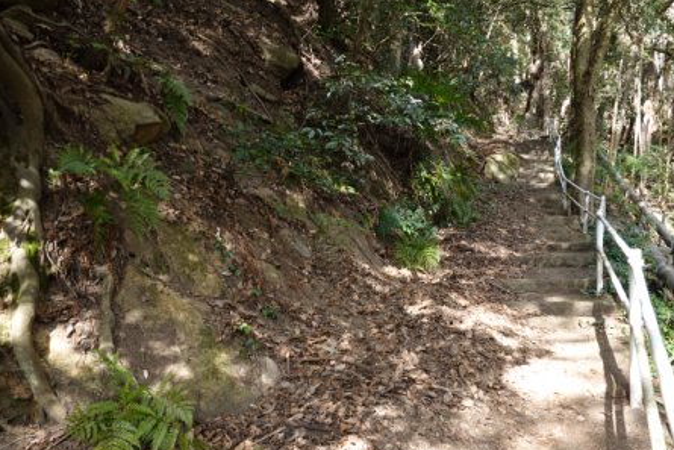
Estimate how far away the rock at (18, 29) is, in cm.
488.7
